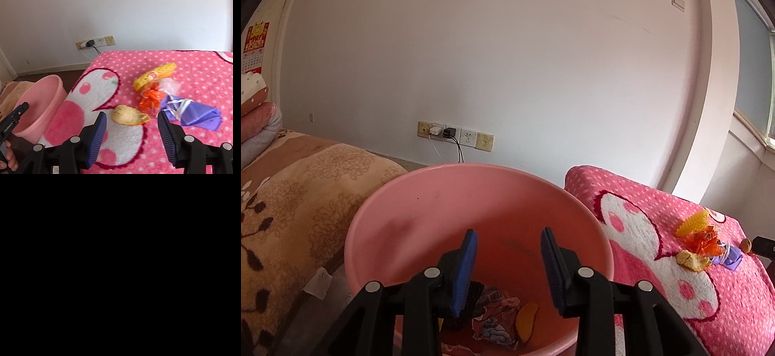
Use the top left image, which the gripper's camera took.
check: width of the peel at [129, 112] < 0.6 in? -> no
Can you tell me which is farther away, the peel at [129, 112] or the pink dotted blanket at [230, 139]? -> the peel
